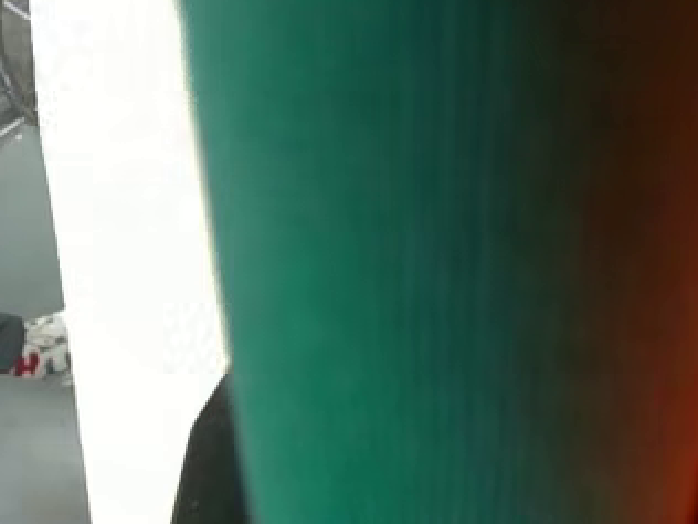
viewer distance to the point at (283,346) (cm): 5.3
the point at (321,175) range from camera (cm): 4.7
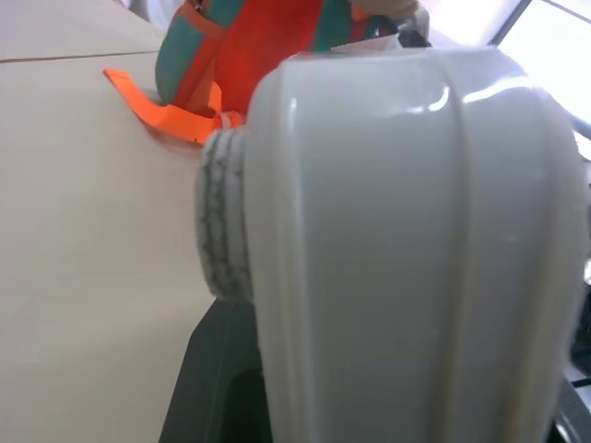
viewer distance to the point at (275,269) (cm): 5.1
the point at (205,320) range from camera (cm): 6.9
